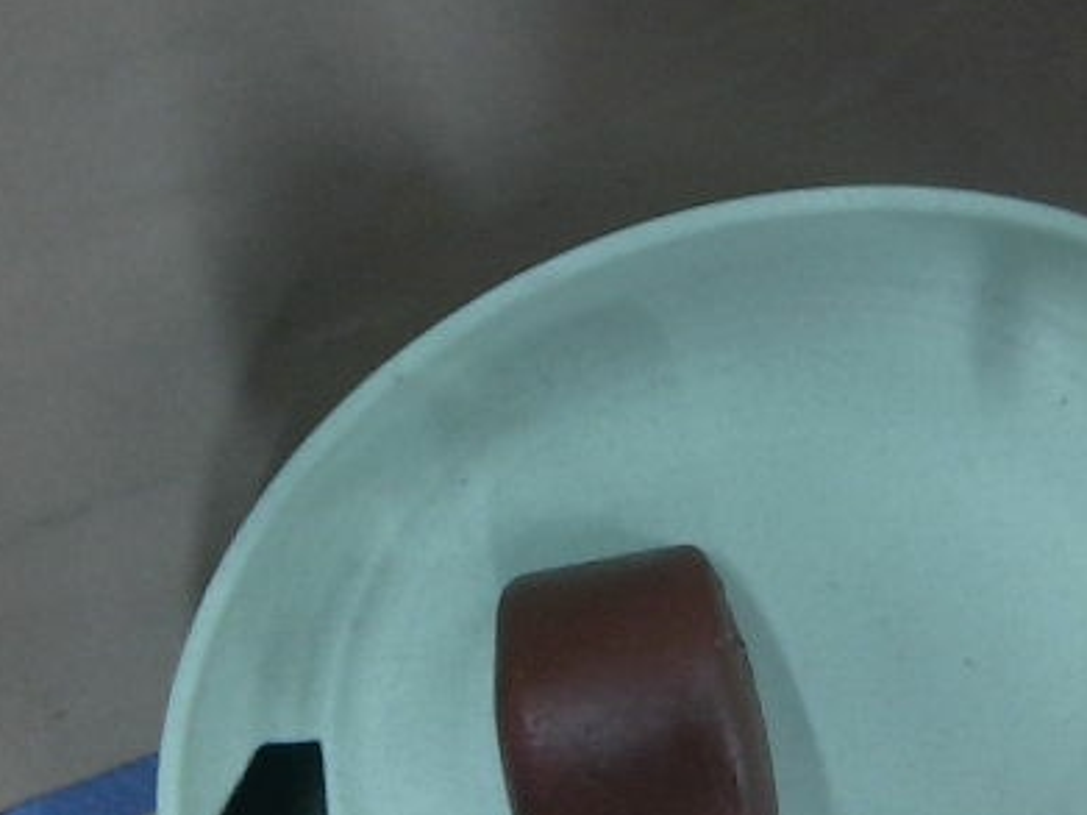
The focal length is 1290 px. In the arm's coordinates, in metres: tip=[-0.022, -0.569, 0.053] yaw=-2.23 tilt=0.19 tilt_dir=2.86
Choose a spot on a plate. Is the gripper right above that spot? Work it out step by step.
Plate: at (1032, 496)
Where the gripper would land: (692, 689)
Offset right in the image ≈ 0.060 m
Offset up in the image ≈ 0.010 m
Image right, in the arm's axes = (cos(yaw), sin(yaw)) = (cos(-2.23), sin(-2.23)) = (-0.612, -0.790)
Image up, in the arm's axes = (-sin(yaw), cos(yaw)) = (0.790, -0.612)
Move = offset right · image right + offset up · image up = 0.060 · (-0.612, -0.790) + 0.010 · (0.790, -0.612) = (-0.029, -0.054) m
Target = tip + move = (-0.022, -0.569) + (-0.029, -0.054) = (-0.051, -0.623) m
Distance to move = √((-0.029)² + (-0.054)²) = 0.061 m
Lined up (within 0.02 m)? 0.061 ≥ 0.02, so no
